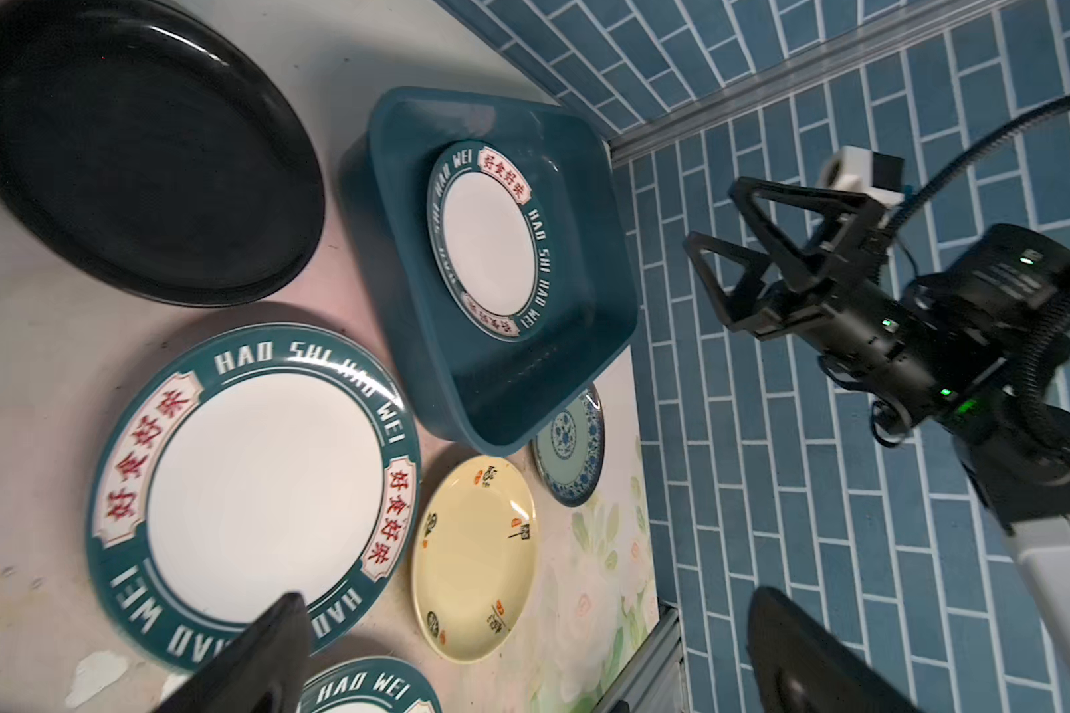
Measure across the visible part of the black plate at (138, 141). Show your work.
Actual size ≈ 14.0 cm
Edges: (66, 259), (216, 33)
Size in pixels = √((216 − 66)² + (259 − 33)²) = 271 px
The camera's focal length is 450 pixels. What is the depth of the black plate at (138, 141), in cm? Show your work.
Distance = focal length × actual size / size in pixels = 450 × 14.0 / 271 = 23.2 cm
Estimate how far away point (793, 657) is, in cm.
7.7
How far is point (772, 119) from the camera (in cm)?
65.0
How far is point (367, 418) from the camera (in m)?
0.314
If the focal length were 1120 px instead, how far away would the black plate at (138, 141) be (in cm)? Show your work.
Distance = focal length × actual size / size in pixels = 1120 × 14.0 / 271 = 57.9 cm
